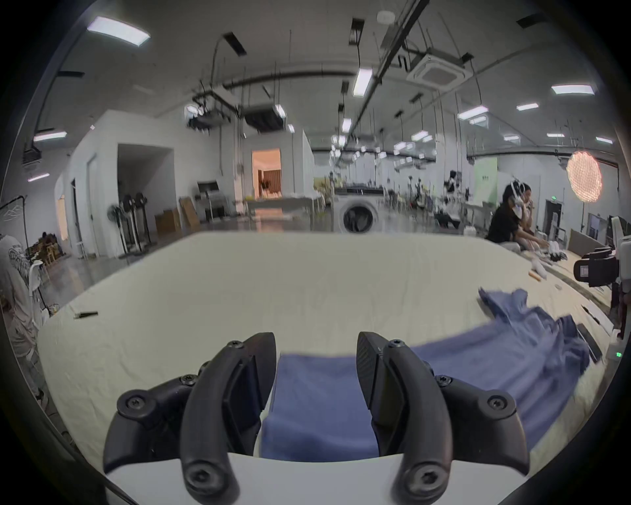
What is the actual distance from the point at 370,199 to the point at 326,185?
563.0cm

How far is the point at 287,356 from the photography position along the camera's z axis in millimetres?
261

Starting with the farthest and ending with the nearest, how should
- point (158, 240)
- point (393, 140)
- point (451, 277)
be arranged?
point (393, 140) → point (158, 240) → point (451, 277)

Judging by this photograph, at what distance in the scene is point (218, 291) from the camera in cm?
43.0

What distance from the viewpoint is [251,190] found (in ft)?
21.524

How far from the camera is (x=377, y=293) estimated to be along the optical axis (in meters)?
0.429

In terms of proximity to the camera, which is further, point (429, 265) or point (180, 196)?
point (180, 196)

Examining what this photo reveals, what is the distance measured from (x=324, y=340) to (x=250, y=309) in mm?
175

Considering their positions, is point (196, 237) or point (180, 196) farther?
point (180, 196)

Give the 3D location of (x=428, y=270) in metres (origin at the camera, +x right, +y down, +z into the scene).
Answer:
(0.364, 0.055, 0.535)

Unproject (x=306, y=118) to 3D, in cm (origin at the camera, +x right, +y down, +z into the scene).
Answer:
(-46.1, -621.6, 718.4)

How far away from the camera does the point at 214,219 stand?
5.246 metres

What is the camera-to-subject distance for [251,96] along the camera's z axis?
557.6 cm

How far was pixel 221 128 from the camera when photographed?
5.045 m

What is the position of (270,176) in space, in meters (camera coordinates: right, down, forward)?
(-1.781, -3.028, 6.827)

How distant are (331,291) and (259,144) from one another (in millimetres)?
7210

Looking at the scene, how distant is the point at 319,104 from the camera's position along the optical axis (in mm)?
6860

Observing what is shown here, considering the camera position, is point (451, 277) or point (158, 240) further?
point (158, 240)

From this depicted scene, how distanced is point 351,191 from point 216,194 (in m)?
5.223

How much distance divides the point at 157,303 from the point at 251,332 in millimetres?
289

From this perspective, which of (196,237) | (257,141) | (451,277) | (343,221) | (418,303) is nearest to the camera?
(418,303)

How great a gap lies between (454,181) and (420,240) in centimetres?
451.5

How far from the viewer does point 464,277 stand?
0.469 metres
